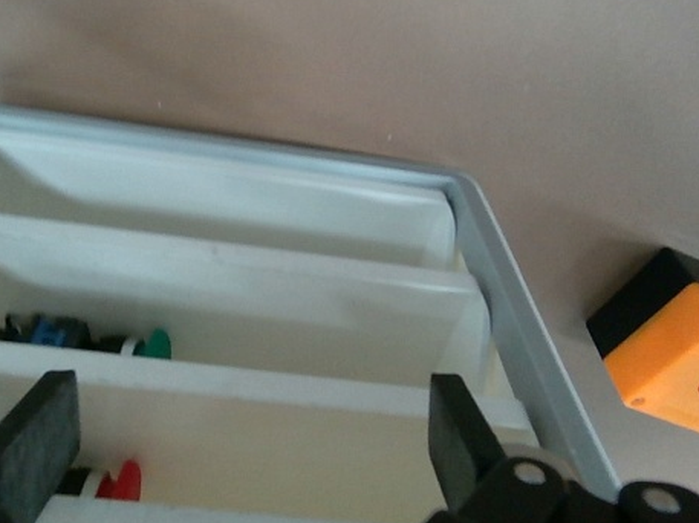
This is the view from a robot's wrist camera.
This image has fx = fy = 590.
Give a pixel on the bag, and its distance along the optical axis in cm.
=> not in view
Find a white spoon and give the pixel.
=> no white spoon in this image
